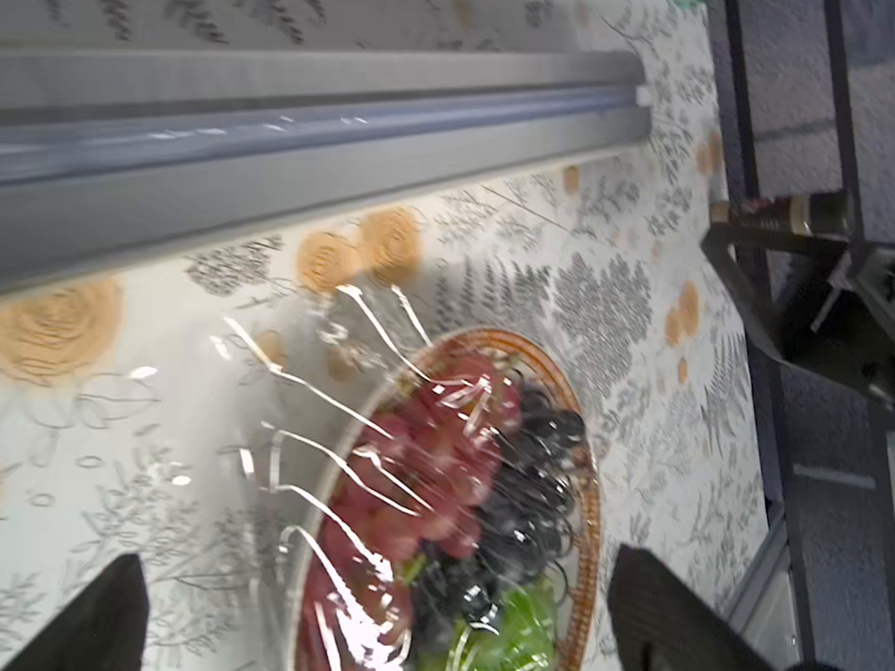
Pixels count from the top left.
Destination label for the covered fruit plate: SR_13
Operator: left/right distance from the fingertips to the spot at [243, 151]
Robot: left: 3.6 centimetres
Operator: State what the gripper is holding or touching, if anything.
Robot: The gripper appears to be holding clear plastic wrap stretched over the plate.
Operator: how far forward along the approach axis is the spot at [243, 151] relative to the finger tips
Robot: 8.8 centimetres
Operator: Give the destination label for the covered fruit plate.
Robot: SR_13
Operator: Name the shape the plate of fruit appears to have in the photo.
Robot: Oval
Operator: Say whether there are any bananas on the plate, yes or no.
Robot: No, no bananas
